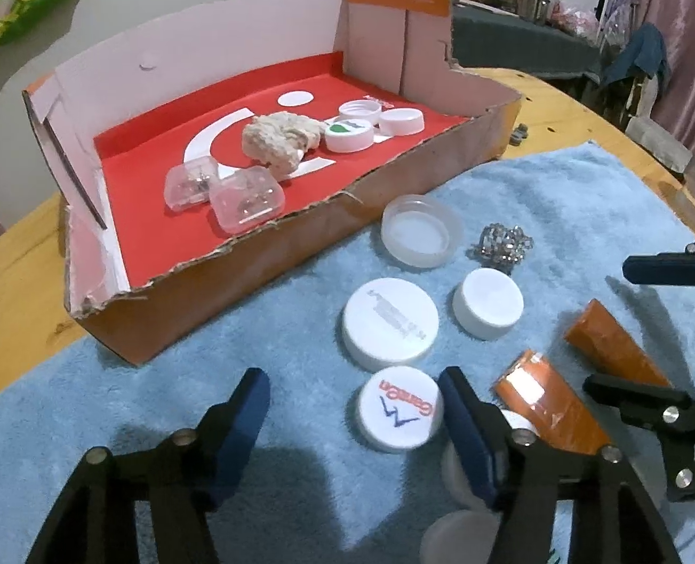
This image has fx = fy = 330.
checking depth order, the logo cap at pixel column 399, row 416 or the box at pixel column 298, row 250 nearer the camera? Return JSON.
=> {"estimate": "logo cap"}
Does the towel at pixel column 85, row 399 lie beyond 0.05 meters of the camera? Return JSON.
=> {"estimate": true}
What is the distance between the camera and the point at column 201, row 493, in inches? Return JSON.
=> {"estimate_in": 2.3}
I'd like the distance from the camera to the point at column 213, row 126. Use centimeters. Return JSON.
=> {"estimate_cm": 23.0}
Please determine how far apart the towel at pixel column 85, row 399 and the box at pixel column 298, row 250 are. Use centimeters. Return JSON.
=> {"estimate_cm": 12.5}
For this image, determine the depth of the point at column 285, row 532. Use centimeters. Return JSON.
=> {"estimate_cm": 8.7}
